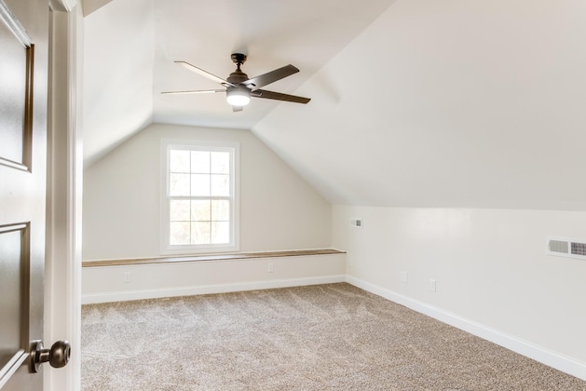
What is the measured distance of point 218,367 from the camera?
2.71 metres

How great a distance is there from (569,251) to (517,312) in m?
0.68

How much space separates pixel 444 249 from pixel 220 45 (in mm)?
2876

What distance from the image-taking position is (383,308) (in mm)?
4132

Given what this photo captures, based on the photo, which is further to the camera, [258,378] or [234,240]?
[234,240]

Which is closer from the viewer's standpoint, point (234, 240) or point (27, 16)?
point (27, 16)

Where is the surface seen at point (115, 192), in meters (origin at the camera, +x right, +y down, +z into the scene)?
(-2.34, -0.04, 4.76)

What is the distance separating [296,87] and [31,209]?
2.94 m

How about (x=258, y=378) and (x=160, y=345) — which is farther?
(x=160, y=345)

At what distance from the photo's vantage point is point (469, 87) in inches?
88.0

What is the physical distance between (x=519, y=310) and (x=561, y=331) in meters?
0.33

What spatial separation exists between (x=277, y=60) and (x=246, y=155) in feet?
8.84

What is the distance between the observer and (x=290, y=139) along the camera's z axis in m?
4.65

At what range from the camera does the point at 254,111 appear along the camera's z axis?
14.2 ft

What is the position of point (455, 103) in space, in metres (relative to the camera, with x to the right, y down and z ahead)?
(1.08, -0.61, 2.42)

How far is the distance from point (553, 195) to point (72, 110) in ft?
9.74

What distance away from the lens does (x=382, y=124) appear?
3.10m

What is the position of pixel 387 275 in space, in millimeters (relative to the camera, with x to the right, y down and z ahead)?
(1189, 1006, 4570)

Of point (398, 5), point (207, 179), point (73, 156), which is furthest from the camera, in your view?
point (207, 179)

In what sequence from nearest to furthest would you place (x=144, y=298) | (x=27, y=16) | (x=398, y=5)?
1. (x=27, y=16)
2. (x=398, y=5)
3. (x=144, y=298)

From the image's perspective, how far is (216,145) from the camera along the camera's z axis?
209 inches

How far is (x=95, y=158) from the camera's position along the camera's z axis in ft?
14.5

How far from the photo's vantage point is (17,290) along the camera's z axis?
2.30 ft
